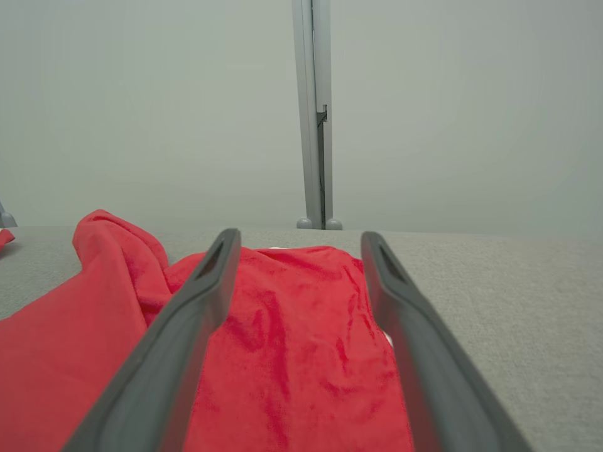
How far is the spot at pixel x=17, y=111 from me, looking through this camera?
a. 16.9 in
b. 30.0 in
b. 30.0 in
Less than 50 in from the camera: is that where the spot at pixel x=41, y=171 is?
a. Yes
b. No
a. Yes
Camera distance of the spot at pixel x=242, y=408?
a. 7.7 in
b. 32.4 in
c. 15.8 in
a. 7.7 in
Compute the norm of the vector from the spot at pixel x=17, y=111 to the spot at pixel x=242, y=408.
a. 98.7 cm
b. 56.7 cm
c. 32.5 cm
a. 98.7 cm
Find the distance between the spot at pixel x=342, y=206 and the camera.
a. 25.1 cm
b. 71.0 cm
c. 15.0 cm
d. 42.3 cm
b. 71.0 cm
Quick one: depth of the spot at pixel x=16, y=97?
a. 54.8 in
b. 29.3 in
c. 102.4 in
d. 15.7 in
b. 29.3 in
